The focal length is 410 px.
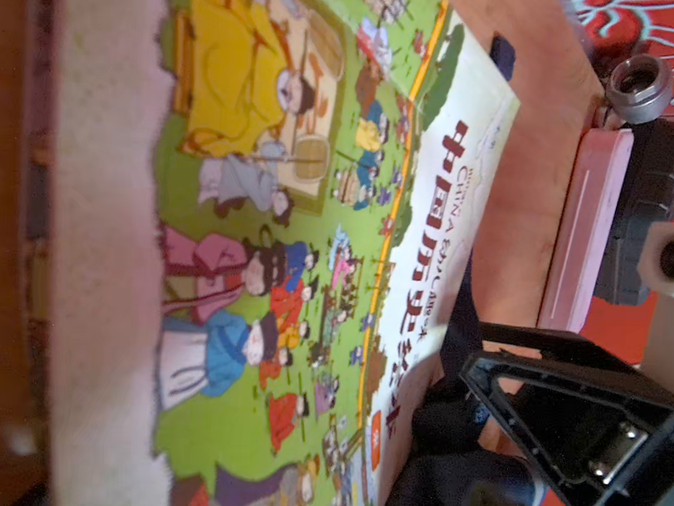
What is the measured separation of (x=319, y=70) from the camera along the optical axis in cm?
11.2

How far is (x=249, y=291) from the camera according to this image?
9.9 cm

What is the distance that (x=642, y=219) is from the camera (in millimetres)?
511

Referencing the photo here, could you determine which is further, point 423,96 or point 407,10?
point 423,96

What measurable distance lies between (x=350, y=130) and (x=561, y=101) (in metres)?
0.28

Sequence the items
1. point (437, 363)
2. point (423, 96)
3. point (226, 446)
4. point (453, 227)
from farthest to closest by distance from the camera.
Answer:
point (437, 363), point (453, 227), point (423, 96), point (226, 446)

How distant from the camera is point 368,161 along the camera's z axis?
0.14 m

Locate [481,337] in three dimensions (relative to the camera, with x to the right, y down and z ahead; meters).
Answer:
(0.081, 0.047, 0.262)

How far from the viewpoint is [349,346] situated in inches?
6.22

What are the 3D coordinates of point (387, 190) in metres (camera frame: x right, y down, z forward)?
(0.017, -0.021, 0.161)

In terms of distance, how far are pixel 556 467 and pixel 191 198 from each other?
0.21 metres

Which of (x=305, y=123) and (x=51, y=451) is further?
(x=305, y=123)

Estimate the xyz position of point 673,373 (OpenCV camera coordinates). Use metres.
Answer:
(0.163, 0.057, 0.242)

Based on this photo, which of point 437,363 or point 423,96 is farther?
point 437,363

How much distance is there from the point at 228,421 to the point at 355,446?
0.08m

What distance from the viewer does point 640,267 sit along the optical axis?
0.26 m

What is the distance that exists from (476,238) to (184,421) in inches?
8.67

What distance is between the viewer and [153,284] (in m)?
0.07

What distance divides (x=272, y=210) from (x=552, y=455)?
0.19 meters

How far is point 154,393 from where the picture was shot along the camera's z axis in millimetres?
84

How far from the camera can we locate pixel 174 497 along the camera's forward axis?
9.2cm

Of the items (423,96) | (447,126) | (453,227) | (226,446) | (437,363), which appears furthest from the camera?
(437,363)

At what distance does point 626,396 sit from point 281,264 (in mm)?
175
